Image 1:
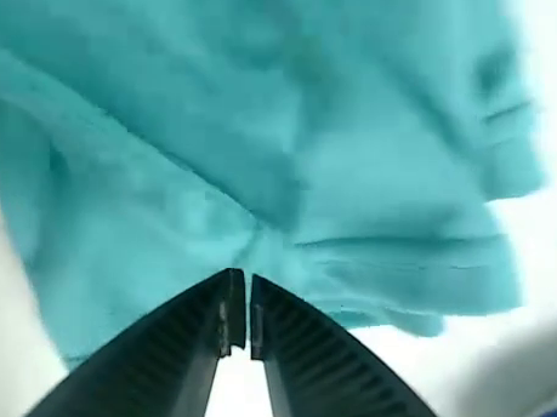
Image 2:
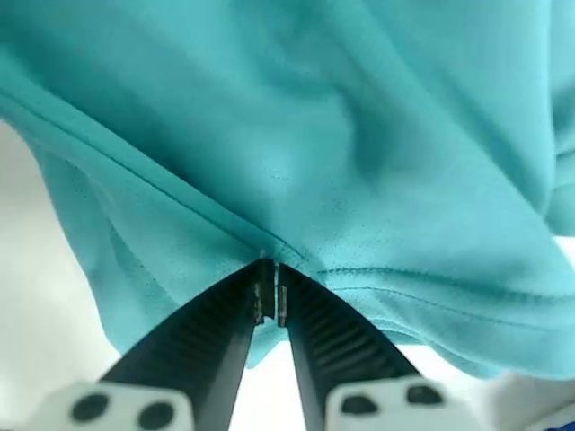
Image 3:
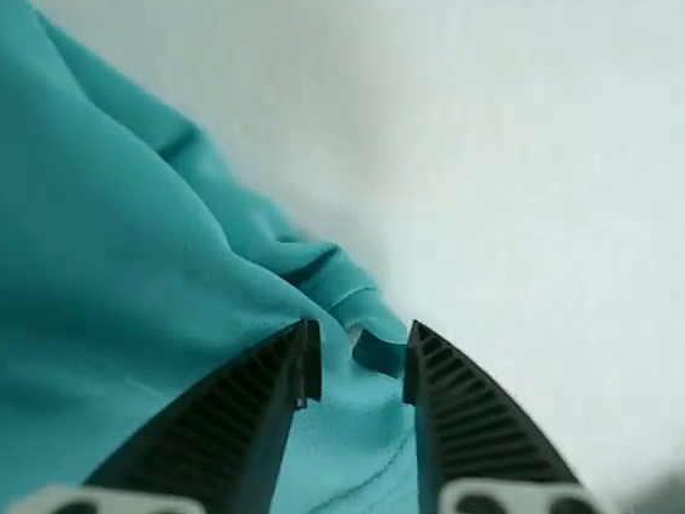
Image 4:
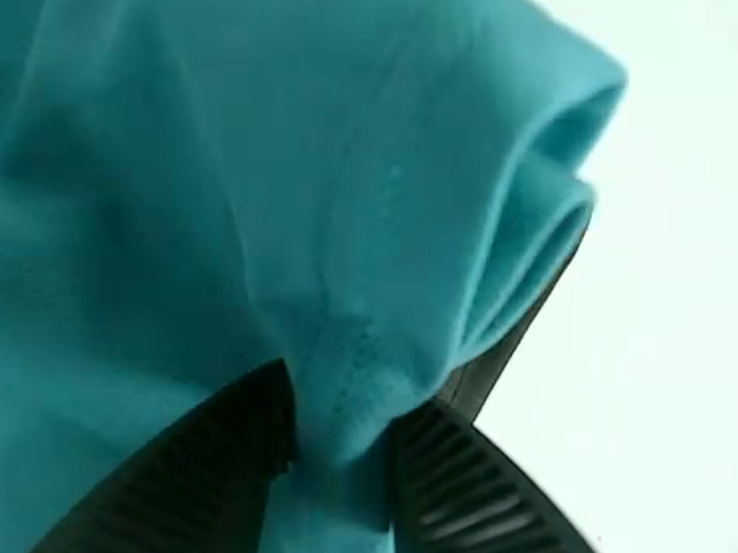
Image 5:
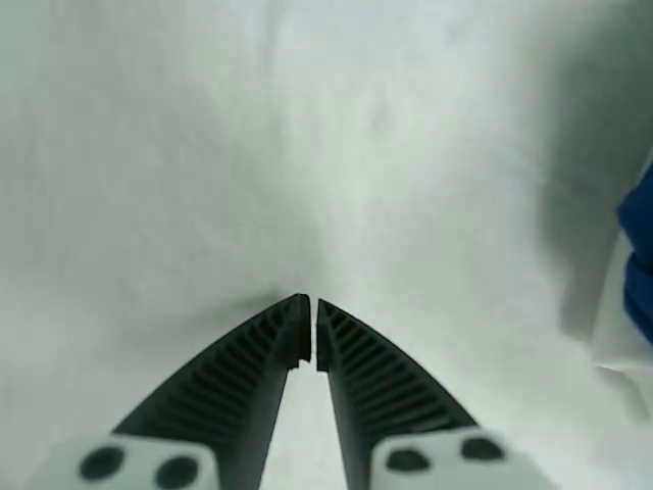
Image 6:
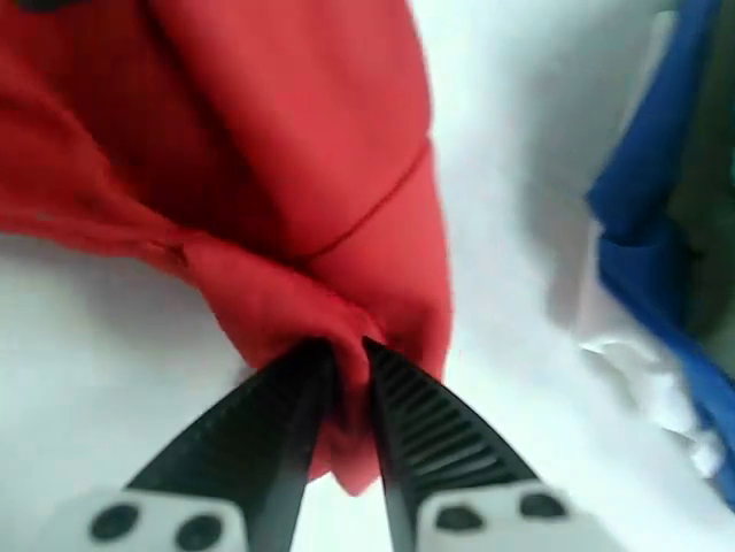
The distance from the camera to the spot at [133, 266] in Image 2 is 14.4 centimetres.
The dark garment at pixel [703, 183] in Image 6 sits 12.5 centimetres from the camera.
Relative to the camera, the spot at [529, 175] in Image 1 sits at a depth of 18.1 centimetres.
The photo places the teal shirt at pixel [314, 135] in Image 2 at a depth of 12.3 centimetres.
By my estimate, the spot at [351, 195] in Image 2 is 13.0 centimetres from the camera.
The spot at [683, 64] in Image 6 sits 15.7 centimetres from the camera.
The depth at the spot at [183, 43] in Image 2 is 11.2 centimetres.
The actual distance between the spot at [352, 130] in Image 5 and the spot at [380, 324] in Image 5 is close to 5.4 centimetres.
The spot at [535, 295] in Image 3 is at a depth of 16.8 centimetres.
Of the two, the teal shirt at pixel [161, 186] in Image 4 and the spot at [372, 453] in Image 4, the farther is the teal shirt at pixel [161, 186] in Image 4.
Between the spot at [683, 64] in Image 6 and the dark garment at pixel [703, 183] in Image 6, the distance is 5.4 centimetres.
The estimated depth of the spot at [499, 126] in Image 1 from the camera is 17.4 centimetres.
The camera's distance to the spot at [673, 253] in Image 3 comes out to 17.1 centimetres.
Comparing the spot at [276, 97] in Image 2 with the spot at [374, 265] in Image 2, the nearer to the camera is the spot at [276, 97] in Image 2.
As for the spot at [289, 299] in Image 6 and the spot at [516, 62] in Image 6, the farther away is the spot at [516, 62] in Image 6.
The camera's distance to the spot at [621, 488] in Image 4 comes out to 31.4 centimetres.
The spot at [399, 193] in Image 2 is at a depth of 12.8 centimetres.
